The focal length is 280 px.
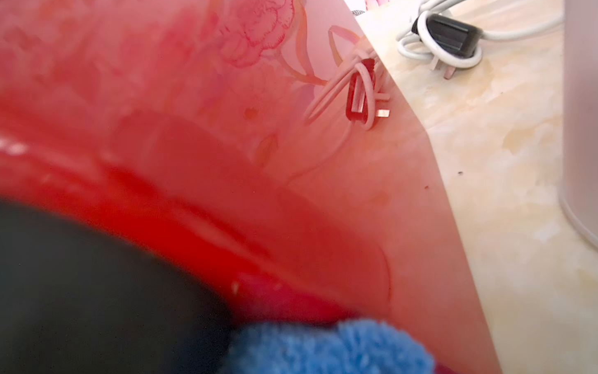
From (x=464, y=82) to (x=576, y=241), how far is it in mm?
147

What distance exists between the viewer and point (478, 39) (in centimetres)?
22.6

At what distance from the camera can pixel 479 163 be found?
0.185 m

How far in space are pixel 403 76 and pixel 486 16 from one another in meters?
0.088

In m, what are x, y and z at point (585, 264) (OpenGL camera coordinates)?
(0.135, -0.034, -0.125)

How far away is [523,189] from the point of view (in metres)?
0.158

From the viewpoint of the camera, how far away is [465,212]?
17.2 centimetres

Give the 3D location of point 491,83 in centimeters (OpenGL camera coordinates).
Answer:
(15.1, 7.5, -21.3)

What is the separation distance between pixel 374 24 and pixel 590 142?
14.52 inches

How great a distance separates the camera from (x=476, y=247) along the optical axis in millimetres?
158

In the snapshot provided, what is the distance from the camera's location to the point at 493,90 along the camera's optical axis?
209 mm

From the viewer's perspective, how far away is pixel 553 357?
11.6cm

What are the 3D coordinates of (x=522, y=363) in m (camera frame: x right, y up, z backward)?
(0.102, -0.075, -0.121)

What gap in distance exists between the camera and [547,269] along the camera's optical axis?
133 millimetres

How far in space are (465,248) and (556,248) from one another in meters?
0.041

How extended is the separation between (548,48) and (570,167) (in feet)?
0.438

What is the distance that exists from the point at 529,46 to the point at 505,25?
4.3cm

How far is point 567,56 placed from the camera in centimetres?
9.0
